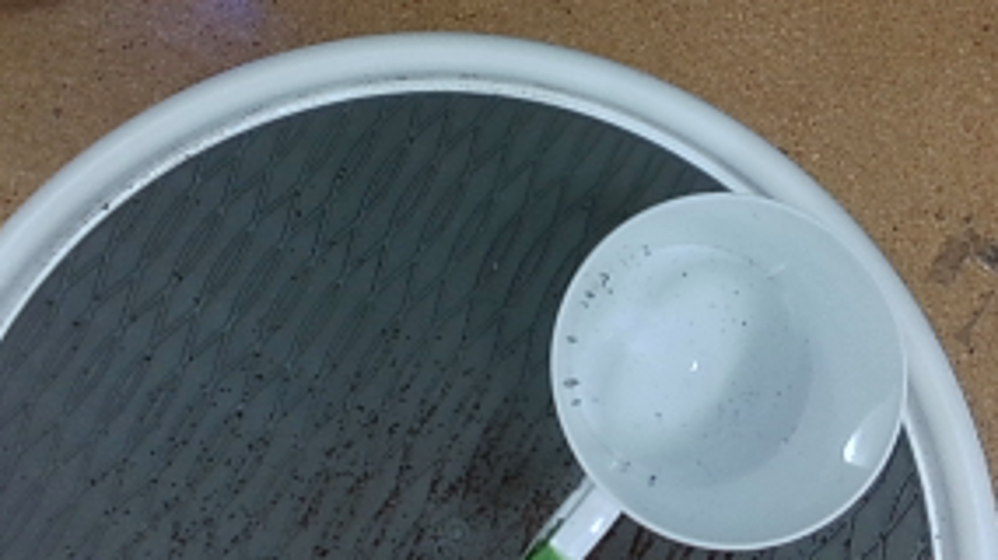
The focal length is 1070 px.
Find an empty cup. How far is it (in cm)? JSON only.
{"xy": [726, 369], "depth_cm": 28.7}
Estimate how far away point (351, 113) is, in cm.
31.1
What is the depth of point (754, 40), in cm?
50.8
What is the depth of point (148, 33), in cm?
50.6
